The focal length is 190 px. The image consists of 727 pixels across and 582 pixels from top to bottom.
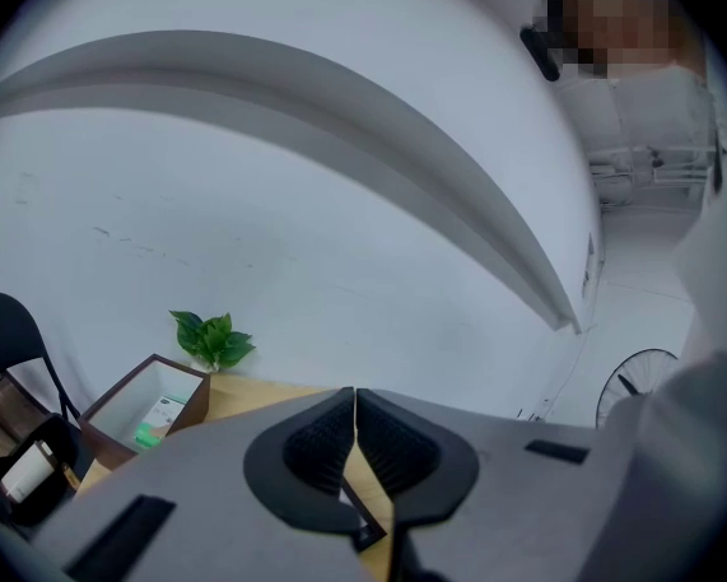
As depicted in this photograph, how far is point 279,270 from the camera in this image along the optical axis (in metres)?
0.458

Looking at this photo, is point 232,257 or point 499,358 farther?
point 499,358

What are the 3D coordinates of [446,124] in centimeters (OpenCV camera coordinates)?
(20.9, -41.5, 37.3)

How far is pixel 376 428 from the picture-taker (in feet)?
0.278

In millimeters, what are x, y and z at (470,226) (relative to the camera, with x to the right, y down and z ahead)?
(413, -251, 675)

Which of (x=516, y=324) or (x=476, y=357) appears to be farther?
(x=516, y=324)

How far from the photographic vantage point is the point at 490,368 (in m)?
0.917

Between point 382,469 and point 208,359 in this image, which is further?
point 208,359

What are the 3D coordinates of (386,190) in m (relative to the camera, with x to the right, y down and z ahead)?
(0.068, -0.295, 0.527)

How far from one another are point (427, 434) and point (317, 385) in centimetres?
56.7

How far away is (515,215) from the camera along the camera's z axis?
0.554 metres

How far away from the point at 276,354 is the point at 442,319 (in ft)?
1.894

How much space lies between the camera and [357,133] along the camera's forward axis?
0.463 meters

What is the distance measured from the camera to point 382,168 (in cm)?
51.0

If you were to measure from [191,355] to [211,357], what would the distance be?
0.078 m

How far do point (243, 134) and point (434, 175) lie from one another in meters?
0.574

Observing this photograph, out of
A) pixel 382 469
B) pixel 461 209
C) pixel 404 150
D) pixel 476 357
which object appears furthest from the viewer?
pixel 476 357

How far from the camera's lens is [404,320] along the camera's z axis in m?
0.626

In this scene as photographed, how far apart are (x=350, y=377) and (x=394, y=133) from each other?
741 mm

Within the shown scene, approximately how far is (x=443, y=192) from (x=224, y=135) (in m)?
0.680

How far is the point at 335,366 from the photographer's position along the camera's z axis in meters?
0.561

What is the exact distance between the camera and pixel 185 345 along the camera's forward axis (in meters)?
0.351

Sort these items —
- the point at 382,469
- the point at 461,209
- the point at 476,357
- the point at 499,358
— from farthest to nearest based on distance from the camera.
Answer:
the point at 499,358
the point at 476,357
the point at 461,209
the point at 382,469
